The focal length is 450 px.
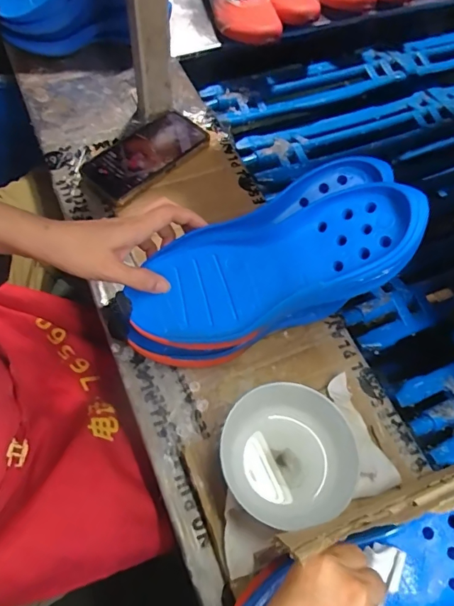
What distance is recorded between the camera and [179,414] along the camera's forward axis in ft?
1.427

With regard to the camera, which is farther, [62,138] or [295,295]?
[62,138]

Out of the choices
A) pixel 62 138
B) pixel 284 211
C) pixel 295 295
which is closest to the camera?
pixel 295 295

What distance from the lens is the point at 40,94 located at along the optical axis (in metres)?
0.646

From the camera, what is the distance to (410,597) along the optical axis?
0.320 meters

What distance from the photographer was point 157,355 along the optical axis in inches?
17.02

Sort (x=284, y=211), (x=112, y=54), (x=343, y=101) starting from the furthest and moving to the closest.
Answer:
1. (x=343, y=101)
2. (x=112, y=54)
3. (x=284, y=211)

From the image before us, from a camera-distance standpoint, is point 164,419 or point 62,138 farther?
point 62,138

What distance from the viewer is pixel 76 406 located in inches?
21.42

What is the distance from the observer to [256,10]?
704 millimetres

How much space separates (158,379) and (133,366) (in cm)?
3.0

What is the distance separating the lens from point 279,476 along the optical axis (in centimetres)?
38.5

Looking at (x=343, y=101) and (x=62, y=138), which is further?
(x=343, y=101)

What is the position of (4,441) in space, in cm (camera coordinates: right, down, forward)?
(-20.4, 12.7, 41.4)

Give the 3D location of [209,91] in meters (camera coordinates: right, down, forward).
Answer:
(-0.029, -0.348, 0.742)

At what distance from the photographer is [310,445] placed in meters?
0.395

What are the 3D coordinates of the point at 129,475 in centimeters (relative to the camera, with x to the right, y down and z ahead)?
(-9.7, 17.1, 44.7)

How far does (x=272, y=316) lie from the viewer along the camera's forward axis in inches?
15.01

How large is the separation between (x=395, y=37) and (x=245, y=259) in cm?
91.5

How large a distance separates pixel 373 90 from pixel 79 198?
0.557 m

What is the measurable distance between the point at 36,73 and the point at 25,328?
0.384 meters

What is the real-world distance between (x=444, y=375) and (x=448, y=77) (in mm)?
580

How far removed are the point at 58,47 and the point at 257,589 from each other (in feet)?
2.412
